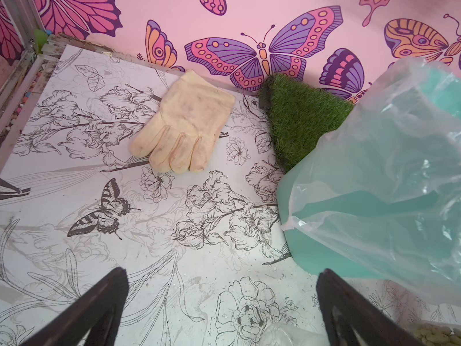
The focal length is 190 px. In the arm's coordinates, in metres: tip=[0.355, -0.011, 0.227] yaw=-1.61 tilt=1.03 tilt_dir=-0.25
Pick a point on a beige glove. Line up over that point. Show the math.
Beige glove: at (181, 131)
Where the gripper would land: (172, 286)
Gap right in the picture ≈ -0.016 m, ignoring height (the point only appears right of the landing spot because of the viewpoint)
Gap up in the picture ≈ 0.247 m
Picture right, in the arm's axes = (cos(yaw), sin(yaw)) = (cos(-1.61), sin(-1.61)) = (-0.039, -0.999)
Picture up, in the arm's axes = (-sin(yaw), cos(yaw)) = (0.999, -0.039)
Move = gap right × picture right + gap up × picture up = -0.016 × (-0.039, -0.999) + 0.247 × (0.999, -0.039) = (0.247, 0.006) m
Target = tip + move = (0.355, -0.011) + (0.247, 0.006) = (0.602, -0.005) m
Distance to move = √(0.247² + 0.006²) = 0.247 m
Lined up before the move (within 0.02 m)? 0.247 ≥ 0.02, so no
